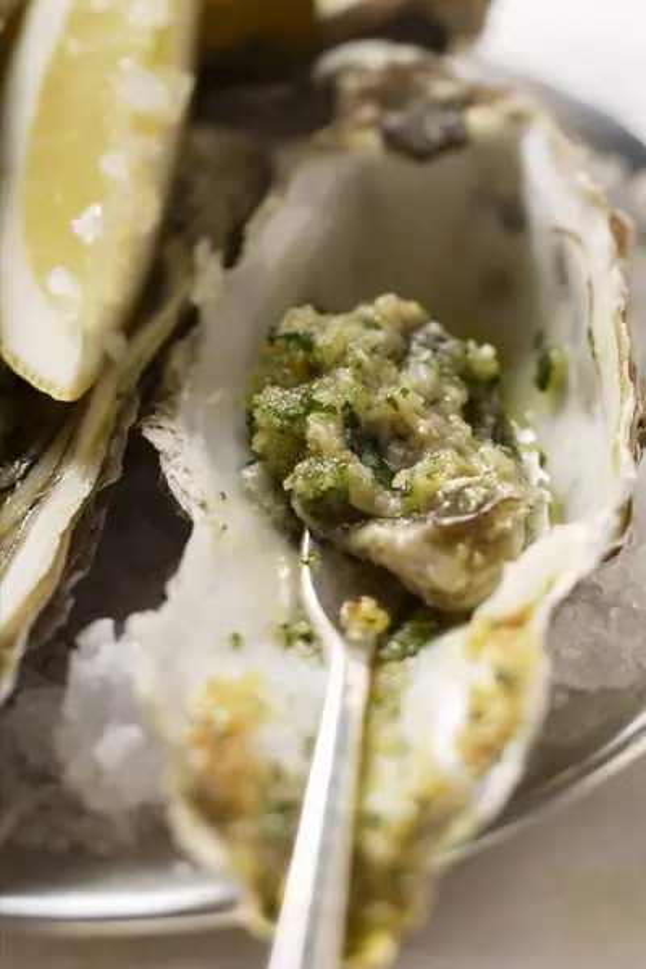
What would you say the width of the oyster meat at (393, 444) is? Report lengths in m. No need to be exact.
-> 0.03 meters
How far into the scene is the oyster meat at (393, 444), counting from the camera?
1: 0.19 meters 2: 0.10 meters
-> 1
